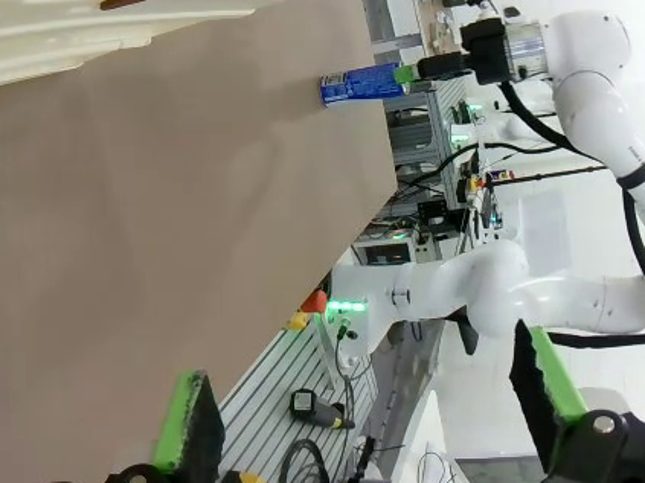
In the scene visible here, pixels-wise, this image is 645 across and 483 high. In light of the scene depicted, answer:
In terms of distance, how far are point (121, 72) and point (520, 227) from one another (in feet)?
9.161

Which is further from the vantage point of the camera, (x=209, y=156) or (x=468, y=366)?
(x=468, y=366)

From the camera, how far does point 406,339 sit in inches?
171.26

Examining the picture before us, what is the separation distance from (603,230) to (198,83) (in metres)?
4.595

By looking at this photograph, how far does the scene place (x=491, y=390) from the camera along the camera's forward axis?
4145 millimetres

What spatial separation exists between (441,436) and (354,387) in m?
0.423

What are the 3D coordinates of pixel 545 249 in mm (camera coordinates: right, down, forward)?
(1215, 53, 2864)

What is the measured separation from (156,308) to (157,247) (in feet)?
0.177

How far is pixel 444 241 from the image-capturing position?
3318 mm

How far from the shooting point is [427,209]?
292.2 centimetres

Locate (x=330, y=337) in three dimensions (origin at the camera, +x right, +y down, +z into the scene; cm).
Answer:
(1.5, 19.1, 108.7)

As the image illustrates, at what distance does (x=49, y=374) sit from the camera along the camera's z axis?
1.158ft

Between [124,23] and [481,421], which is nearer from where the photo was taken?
[124,23]

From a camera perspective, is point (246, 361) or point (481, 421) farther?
point (481, 421)

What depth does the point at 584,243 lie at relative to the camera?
4.477 metres

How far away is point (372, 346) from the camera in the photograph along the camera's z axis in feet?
3.701

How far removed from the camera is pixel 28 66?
286mm
